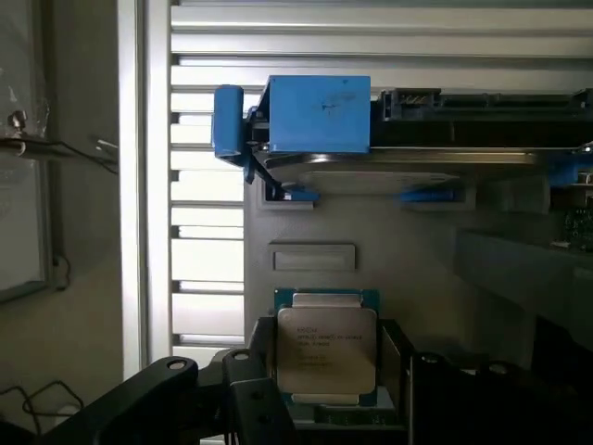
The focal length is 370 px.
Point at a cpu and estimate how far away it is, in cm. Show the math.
Pixel: (326, 350)
Edge pixels: (323, 403), (326, 291)
Apparent size = sqrt((326 - 323)^2 + (403 - 291)^2) = 112 px
Actual size: about 4.2 cm
Depth = focal length * actual size / apparent size = 370 * 4.2 / 112 = 13.9 cm
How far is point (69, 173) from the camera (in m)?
1.077
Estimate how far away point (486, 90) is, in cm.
24.8
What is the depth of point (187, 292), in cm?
26.5
